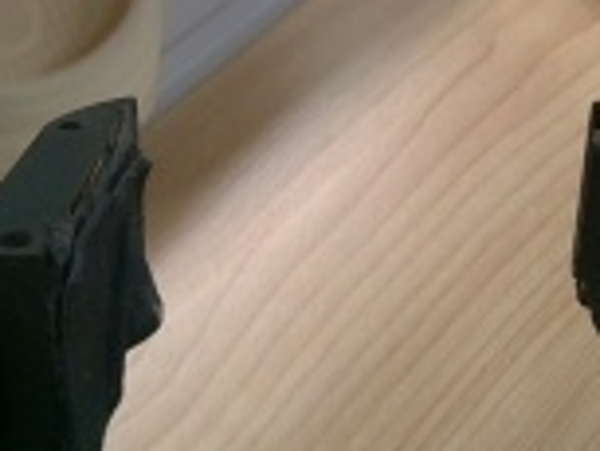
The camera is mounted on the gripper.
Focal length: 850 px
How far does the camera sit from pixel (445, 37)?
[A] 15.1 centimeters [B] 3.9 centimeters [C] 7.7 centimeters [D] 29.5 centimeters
D
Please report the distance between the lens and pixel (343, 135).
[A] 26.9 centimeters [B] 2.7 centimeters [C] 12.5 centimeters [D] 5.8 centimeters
A
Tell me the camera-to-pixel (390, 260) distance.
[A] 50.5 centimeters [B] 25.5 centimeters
B
